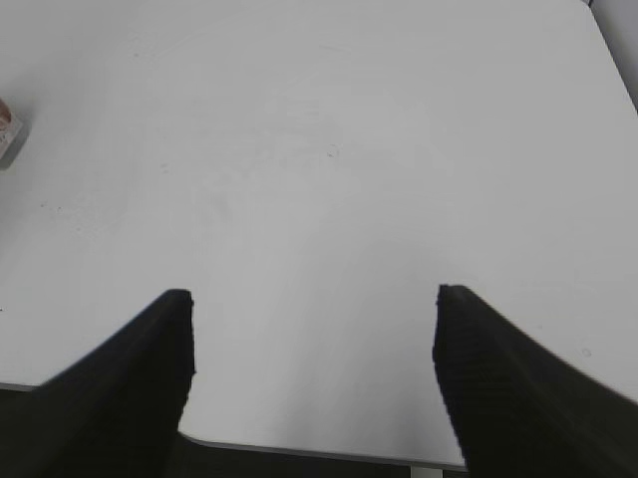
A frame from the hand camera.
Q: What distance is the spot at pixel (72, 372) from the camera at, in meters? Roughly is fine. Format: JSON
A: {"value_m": 0.08}
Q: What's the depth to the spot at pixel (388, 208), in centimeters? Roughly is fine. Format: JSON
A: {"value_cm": 44}
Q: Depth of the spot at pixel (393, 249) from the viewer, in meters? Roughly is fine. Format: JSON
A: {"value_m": 0.42}
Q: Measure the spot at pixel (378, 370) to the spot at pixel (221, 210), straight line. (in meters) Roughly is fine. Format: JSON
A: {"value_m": 0.19}
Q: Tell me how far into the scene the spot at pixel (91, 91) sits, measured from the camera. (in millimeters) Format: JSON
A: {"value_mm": 530}
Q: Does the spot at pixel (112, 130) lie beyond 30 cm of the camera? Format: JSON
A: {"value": true}
